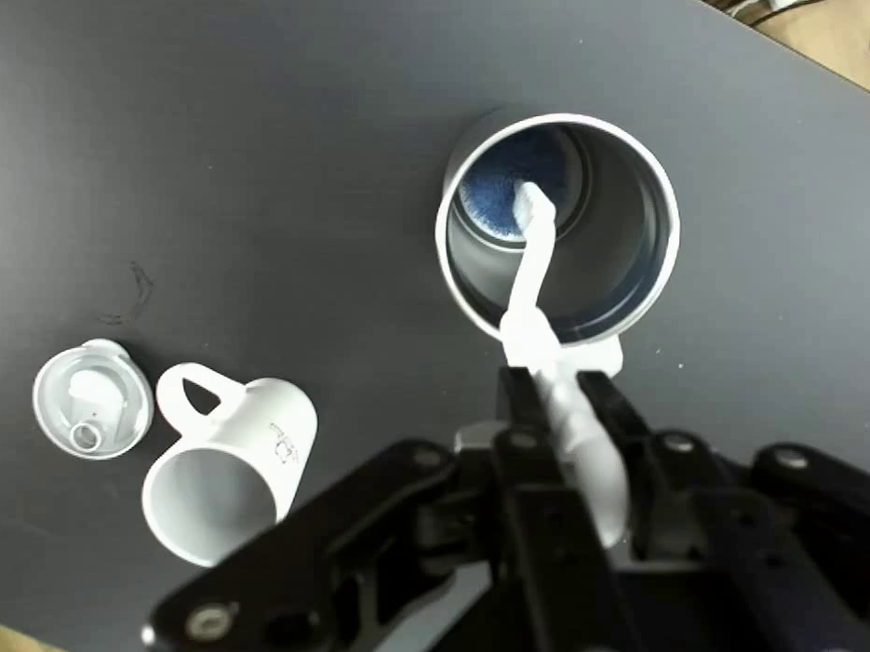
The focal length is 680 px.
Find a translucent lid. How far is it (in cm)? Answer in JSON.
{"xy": [91, 392], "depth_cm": 51.1}
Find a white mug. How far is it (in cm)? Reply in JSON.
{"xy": [220, 485], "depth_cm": 45.7}
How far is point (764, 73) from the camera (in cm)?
42.6
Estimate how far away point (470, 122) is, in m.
0.445
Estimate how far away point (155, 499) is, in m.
0.409
